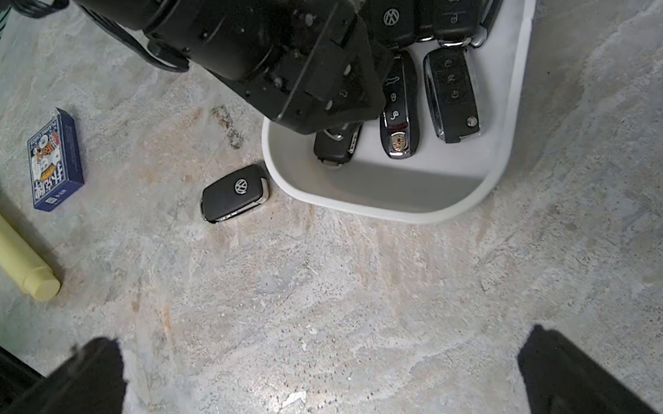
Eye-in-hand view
Guess how far the table at (x=362, y=353) is from the lens. In millimeters, please. Reply in plain English. Write 'n/a' for anything that's not in the picture.
Its depth is about 297 mm.
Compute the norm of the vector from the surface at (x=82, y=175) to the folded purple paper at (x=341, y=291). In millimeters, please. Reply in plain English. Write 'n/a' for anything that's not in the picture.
n/a
Estimate the distance that separates the surface at (x=618, y=164) and the loose fob at (x=235, y=196). In millimeters, please. Reply in plain English. Write 'n/a' for anything that's not in the picture.
Best guess: 284 mm.
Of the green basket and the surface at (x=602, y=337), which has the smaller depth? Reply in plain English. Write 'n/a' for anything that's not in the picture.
n/a
From this vantage point, how far off is the surface at (x=253, y=353)? In millimeters, please. Reply in plain English.
It's about 330 mm away.
